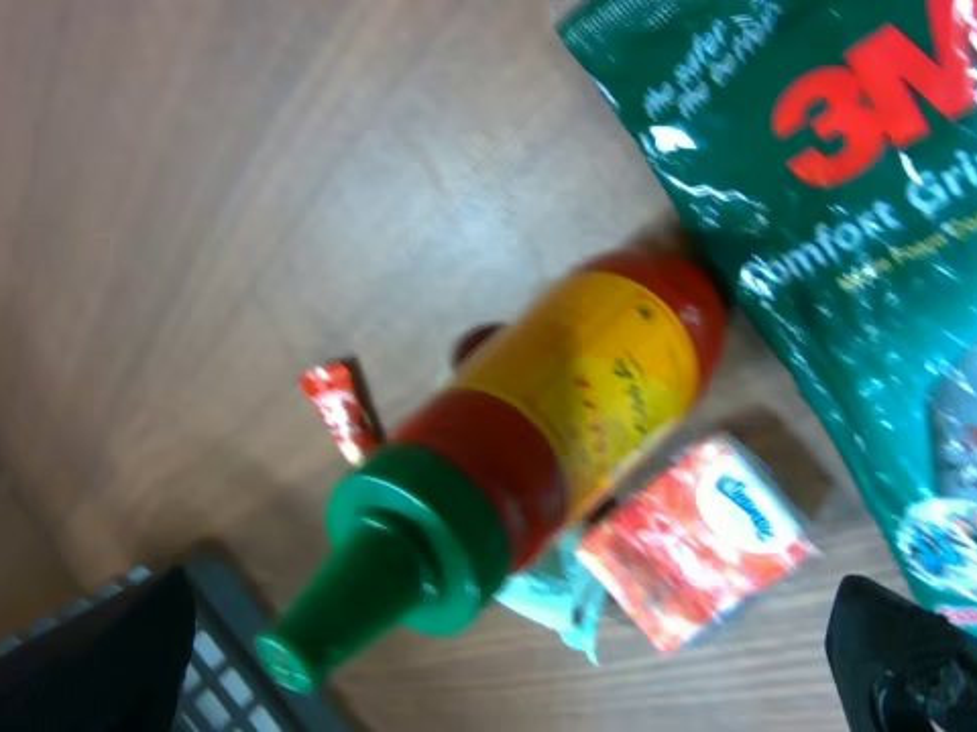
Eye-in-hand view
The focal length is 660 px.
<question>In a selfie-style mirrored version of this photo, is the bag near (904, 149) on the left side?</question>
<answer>yes</answer>
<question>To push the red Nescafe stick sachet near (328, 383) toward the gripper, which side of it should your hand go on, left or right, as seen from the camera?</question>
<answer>left</answer>
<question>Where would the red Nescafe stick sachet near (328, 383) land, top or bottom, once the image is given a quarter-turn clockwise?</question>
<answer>top</answer>
